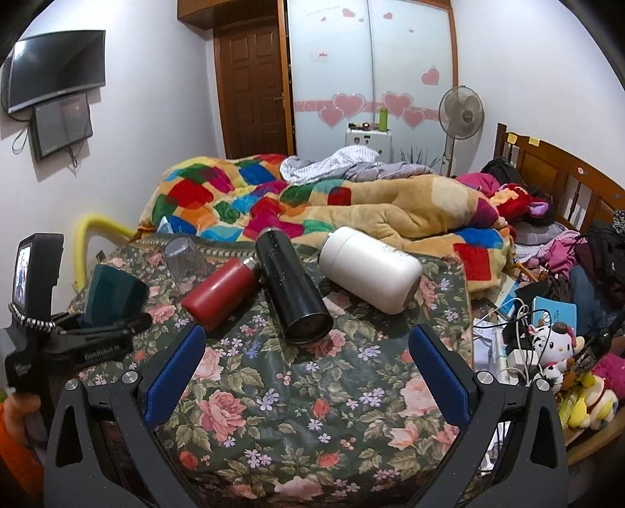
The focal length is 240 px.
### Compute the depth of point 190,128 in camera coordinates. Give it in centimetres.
196.3 centimetres

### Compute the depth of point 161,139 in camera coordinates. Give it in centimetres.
155.6 centimetres

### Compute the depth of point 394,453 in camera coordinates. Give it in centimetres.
17.2 centimetres

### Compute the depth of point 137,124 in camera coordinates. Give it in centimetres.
123.5 centimetres

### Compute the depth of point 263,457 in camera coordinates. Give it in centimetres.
18.2 centimetres

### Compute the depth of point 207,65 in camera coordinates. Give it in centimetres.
195.1 centimetres

